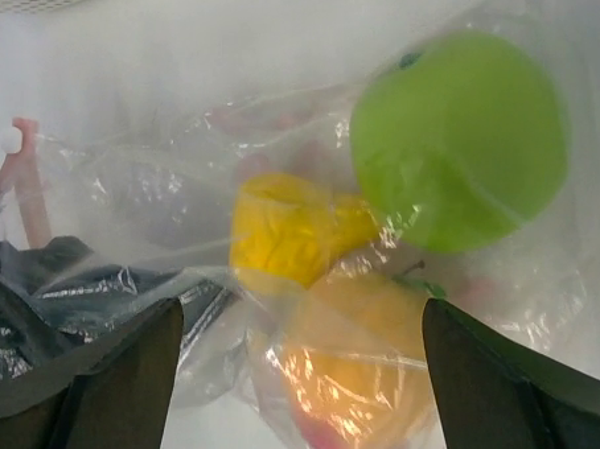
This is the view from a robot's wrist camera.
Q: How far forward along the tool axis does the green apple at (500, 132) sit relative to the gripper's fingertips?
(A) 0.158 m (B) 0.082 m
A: B
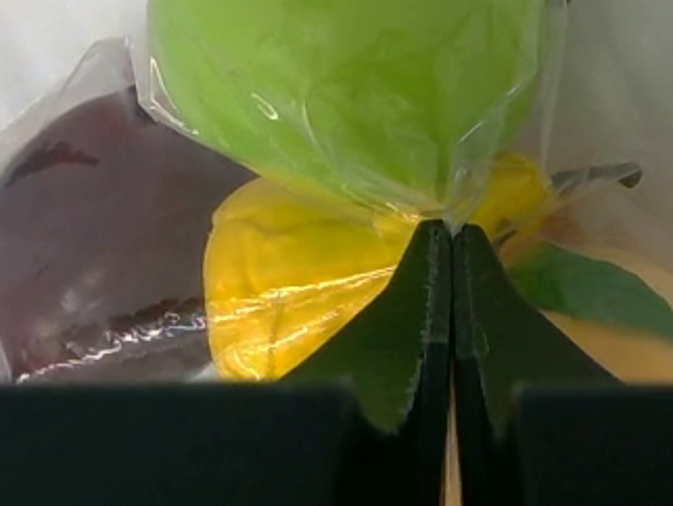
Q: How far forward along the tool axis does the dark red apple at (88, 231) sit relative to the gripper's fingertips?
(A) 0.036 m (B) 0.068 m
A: A
